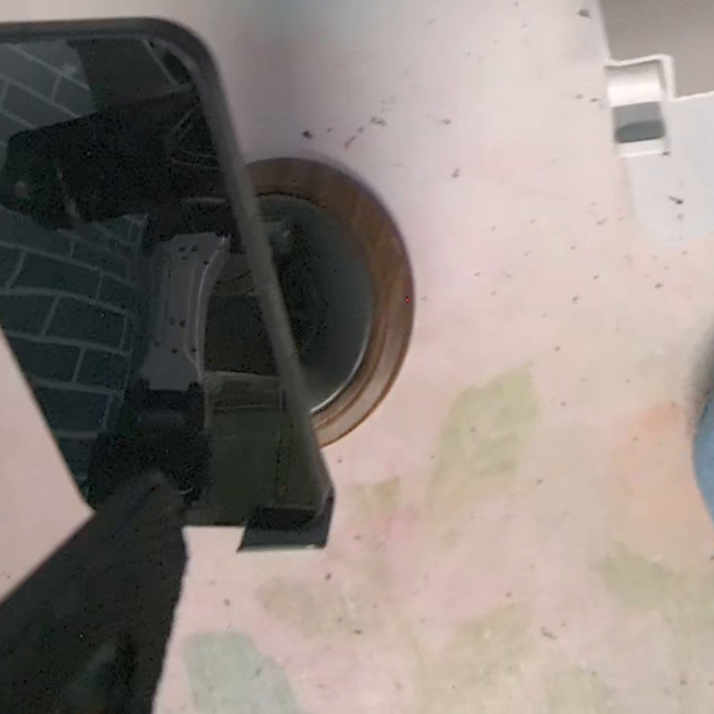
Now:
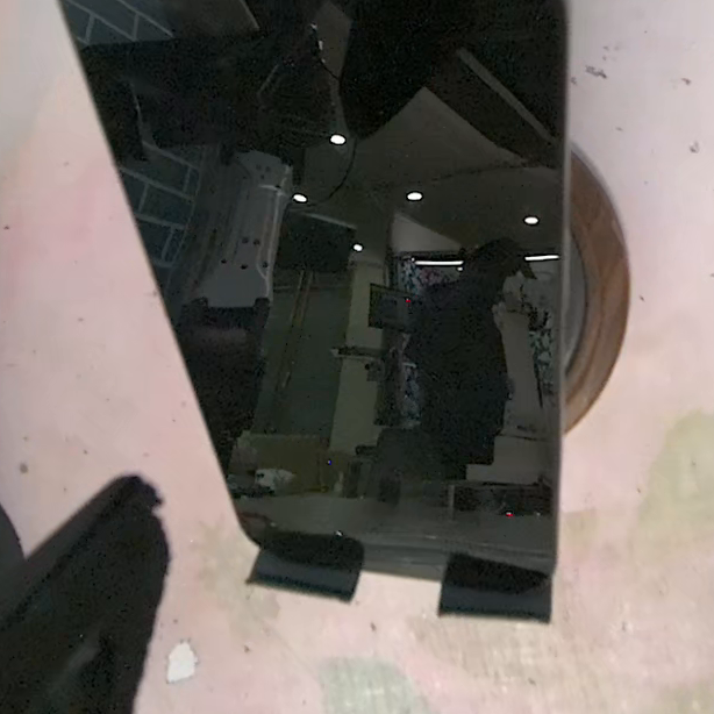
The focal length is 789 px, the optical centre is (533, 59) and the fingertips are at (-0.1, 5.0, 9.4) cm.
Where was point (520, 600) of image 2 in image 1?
[301, 534]
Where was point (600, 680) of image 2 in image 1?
[411, 623]
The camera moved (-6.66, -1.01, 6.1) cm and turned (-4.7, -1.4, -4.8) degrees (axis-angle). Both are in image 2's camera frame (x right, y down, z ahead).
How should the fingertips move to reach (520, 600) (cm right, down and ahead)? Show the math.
In image 1: (301, 534)
Lens distortion: small
Without the rotation = (301, 534) rotated by (4.7, 1.4, 4.8) degrees = (297, 428)
Disparity in x = 297 - 520 = -223 px
Pixels from centre = 297 - 533 = -236 px
Depth = (focal length * move right - pixels from centre * move ahead) / disparity = (789 * (-6.66) - (-236) * 6.1) / (-223) = (-5254.74 - (-1439.6)) / (-223) = -3815.14 / (-223) = 17.1 cm
Right of the camera ~ -0.3 cm
Down from the camera ~ 11.0 cm
From the fingertips = (right, down, depth) - fingertips = (-0.3, 11.0, 17.1) - (-0.1, 5.0, 9.4) = (-0.2, 6.0, 7.7) cm
Is that point where the fingertips would close? no
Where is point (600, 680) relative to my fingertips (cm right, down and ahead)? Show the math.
In image 1: (411, 623)
Lens distortion: small
Without the rotation = (411, 623) rotated by (4.7, 1.4, 4.8) degrees = (395, 518)
Disparity in x = 395 - 600 = -205 px
Pixels from centre = 395 - 533 = -138 px
Depth = (focal length * move right - pixels from centre * move ahead) / disparity = (789 * (-6.66) - (-138) * 6.1) / (-205) = (-5254.74 - (-841.8)) / (-205) = -4412.94 / (-205) = 21.5 cm
Right of the camera ~ 1.8 cm
Down from the camera ~ 15.8 cm
From the fingertips = (right, down, depth) - fingertips = (1.8, 15.8, 21.5) - (-0.1, 5.0, 9.4) = (1.9, 10.8, 12.1) cm
Is that point where the fingertips would close? no
